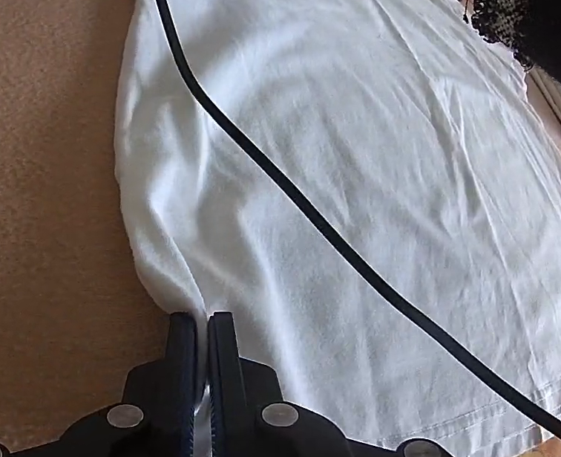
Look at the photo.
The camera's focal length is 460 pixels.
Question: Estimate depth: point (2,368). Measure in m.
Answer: 0.100 meters

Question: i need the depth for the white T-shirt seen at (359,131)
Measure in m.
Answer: 0.221 meters

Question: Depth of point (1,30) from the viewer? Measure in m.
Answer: 0.151 meters

